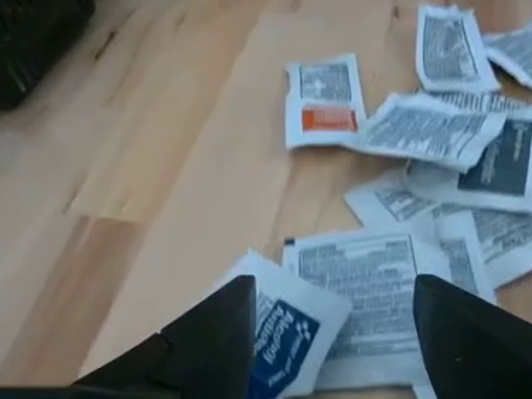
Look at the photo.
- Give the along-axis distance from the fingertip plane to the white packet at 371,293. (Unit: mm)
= 21
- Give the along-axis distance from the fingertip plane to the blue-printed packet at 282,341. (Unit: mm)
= 11
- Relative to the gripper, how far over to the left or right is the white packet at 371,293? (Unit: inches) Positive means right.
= 0.5
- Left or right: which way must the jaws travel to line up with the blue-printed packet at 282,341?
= left
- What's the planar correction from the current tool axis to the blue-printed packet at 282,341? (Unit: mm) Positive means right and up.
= [-14, -20]
